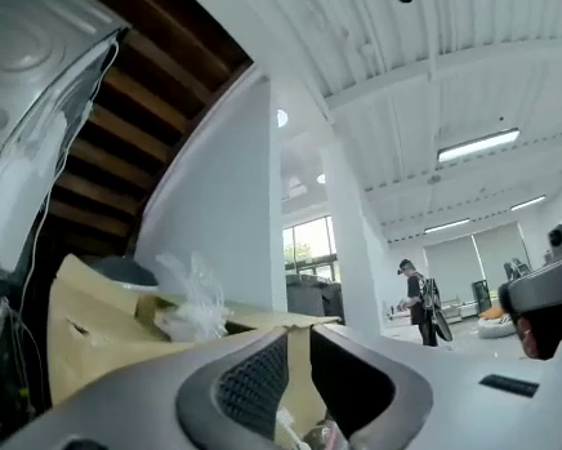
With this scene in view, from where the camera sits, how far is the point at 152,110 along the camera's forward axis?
1148 mm

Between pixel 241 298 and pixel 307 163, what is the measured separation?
233.5 centimetres

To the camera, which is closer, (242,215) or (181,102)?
(242,215)

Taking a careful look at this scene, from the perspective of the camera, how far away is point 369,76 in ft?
4.70

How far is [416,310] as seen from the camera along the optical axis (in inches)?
78.34

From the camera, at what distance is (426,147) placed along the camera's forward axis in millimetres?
2121

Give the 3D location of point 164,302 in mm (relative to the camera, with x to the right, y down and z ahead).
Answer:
(-385, 249, 565)

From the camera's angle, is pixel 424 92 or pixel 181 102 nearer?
pixel 181 102

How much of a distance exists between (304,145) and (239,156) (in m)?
1.52

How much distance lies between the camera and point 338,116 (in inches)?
66.18

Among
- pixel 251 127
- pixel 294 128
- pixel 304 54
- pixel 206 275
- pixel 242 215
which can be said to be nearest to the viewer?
pixel 206 275

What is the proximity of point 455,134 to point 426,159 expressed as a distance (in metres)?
0.54

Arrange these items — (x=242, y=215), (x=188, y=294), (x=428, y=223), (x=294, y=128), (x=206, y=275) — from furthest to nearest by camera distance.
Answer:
(x=428, y=223)
(x=294, y=128)
(x=242, y=215)
(x=206, y=275)
(x=188, y=294)

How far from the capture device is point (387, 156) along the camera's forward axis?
235.9 centimetres

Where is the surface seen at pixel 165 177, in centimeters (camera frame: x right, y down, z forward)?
(-110.9, -46.3, 172.4)

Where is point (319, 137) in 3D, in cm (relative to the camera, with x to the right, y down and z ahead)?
(36.2, -85.9, 179.6)

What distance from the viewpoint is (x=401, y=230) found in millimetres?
4145

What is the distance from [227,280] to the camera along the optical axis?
2.728 feet

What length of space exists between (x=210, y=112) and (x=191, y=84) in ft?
1.25

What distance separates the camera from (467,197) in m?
3.19

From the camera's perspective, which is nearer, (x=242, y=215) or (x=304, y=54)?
(x=242, y=215)

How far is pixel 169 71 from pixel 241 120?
2.051 ft

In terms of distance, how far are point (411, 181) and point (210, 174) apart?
296.0cm
